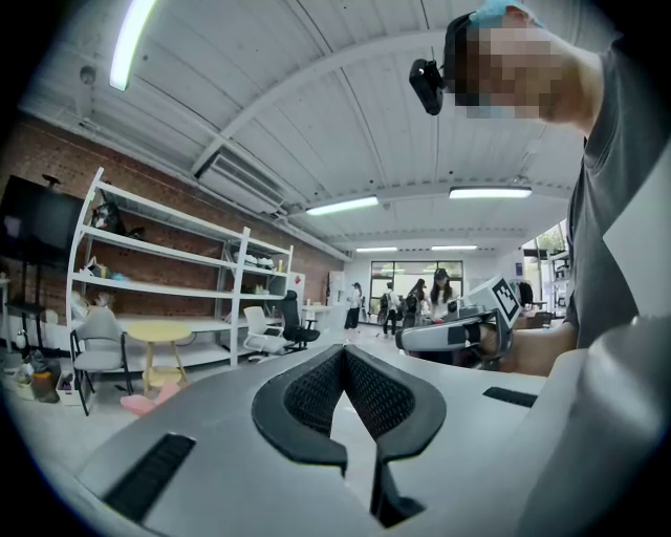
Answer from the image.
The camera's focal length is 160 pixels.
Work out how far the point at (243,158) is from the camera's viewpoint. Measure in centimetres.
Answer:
183 cm
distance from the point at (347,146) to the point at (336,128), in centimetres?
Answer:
28 cm
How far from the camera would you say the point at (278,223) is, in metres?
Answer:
3.23 m
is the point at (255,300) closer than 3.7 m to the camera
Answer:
yep
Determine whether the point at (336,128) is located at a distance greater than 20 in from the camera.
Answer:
yep
